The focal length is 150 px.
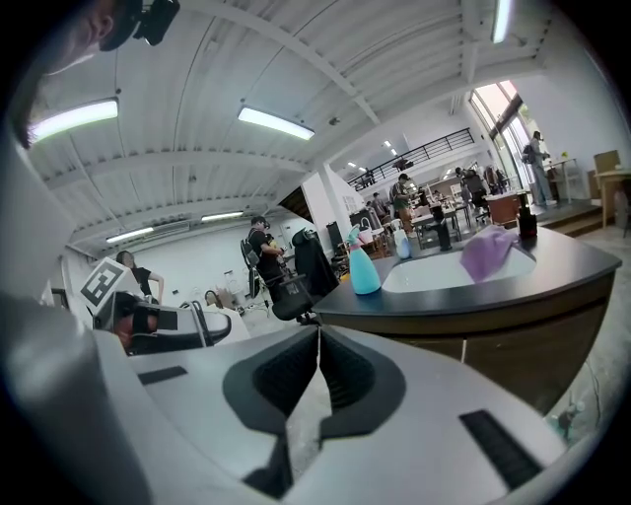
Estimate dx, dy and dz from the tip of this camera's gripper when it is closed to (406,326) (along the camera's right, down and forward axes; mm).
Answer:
(199, 109, 166)

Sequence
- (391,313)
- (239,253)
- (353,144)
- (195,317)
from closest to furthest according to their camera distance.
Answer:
(195,317) < (391,313) < (353,144) < (239,253)

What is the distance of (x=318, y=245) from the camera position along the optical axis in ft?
4.894

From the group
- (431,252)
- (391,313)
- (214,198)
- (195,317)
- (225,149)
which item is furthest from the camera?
(214,198)

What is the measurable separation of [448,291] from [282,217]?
5249 millimetres

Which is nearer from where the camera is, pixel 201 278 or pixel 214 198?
pixel 214 198

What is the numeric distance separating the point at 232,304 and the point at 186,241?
2355mm

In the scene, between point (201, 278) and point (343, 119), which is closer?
point (343, 119)

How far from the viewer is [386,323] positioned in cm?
30.1

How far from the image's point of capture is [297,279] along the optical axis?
1.267m

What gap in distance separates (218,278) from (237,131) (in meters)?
4.082

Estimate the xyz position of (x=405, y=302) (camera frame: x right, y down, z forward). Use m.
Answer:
(0.201, 0.116, 0.302)

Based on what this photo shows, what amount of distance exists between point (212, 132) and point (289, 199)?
318.3 cm

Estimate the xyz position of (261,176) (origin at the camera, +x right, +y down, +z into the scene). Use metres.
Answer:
(-1.318, -1.792, 3.199)

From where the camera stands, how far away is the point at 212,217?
3.413 m

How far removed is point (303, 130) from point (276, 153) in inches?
38.96

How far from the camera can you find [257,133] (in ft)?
6.208

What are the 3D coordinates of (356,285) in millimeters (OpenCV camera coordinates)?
(118, 103, 437)

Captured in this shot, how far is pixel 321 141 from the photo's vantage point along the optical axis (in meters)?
2.645

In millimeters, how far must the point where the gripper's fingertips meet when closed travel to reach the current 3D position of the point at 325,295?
1408

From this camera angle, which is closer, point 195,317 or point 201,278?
point 195,317

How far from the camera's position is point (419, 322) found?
0.252 meters

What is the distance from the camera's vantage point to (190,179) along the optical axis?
215.1cm

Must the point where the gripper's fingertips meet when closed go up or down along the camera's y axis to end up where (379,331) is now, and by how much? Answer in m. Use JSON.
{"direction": "down", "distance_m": 0.141}

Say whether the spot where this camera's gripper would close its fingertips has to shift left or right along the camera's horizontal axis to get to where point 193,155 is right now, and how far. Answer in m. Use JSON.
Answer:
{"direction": "left", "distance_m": 1.861}

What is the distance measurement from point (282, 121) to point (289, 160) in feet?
4.813

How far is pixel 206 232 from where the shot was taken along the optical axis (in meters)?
3.991
